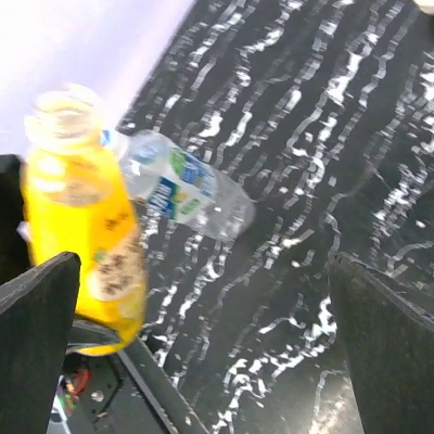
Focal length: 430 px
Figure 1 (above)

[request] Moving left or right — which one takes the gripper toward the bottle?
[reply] Left
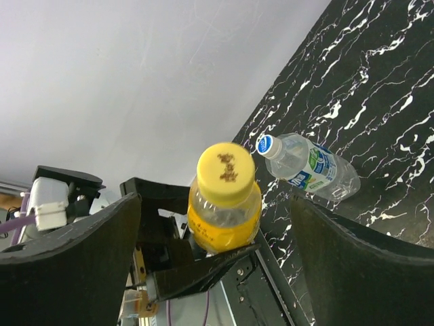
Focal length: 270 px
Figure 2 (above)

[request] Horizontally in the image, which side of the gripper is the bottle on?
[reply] Right
